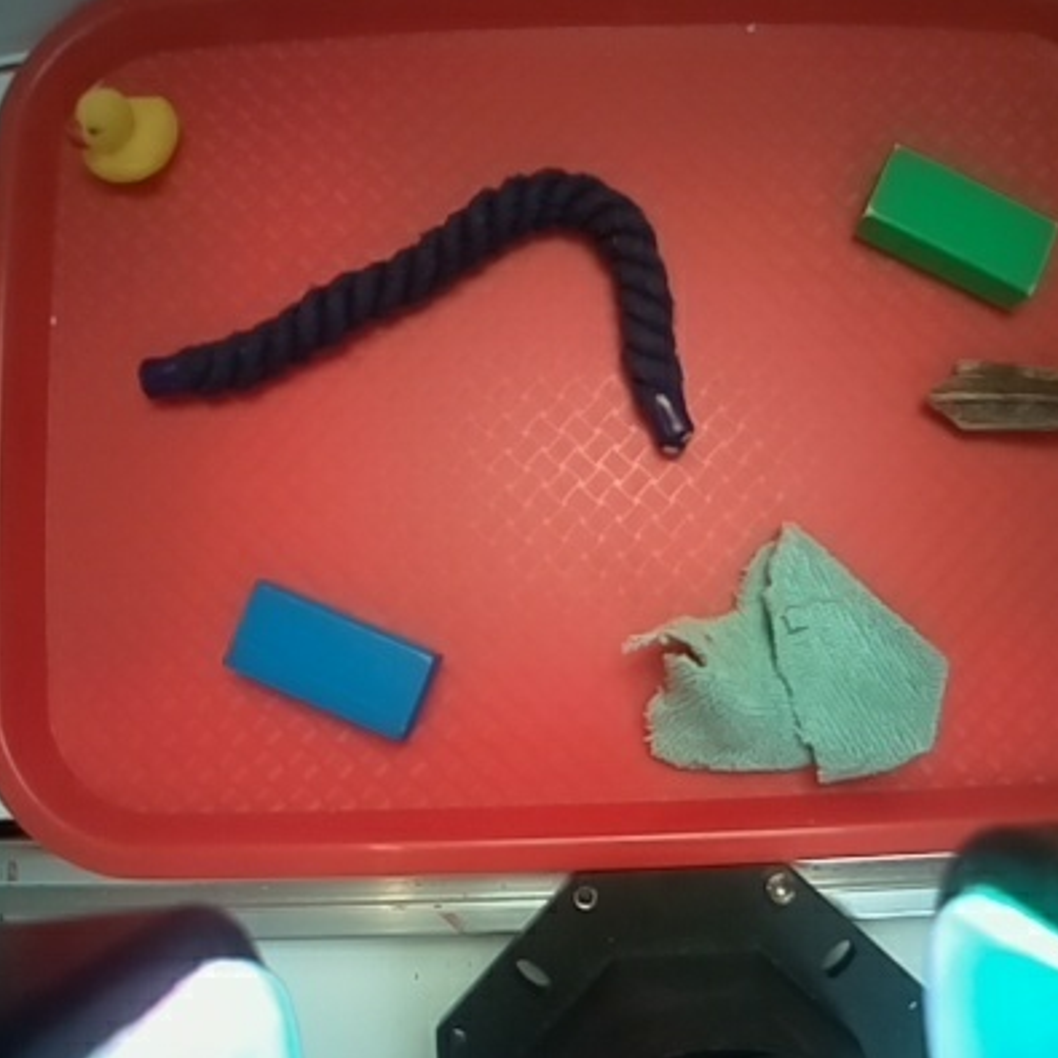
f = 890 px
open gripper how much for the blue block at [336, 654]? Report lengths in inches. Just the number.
1.2
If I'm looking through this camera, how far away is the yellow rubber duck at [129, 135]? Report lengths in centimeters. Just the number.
27.5
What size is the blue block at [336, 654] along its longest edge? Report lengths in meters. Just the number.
0.062
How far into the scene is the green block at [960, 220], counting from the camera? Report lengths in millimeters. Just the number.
284
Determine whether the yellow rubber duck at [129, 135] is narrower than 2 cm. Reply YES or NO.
NO
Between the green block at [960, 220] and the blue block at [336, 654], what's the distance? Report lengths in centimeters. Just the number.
24.5
